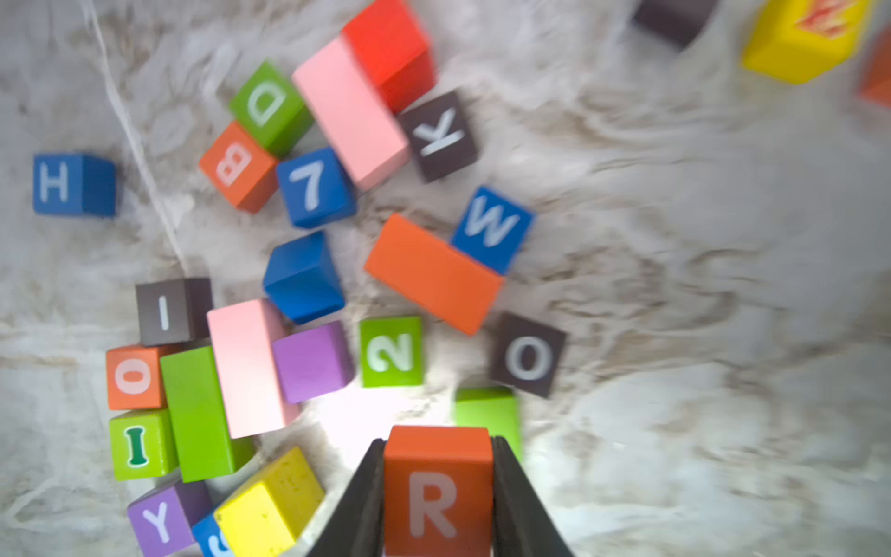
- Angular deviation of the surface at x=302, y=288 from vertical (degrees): 50
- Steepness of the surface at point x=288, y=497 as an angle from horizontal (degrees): 88
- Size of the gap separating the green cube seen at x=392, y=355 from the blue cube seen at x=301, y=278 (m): 0.016
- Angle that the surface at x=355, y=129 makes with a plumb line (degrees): 89
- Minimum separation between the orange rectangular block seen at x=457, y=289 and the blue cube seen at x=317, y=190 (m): 0.017
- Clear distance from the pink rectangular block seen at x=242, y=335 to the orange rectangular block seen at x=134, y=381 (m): 0.020
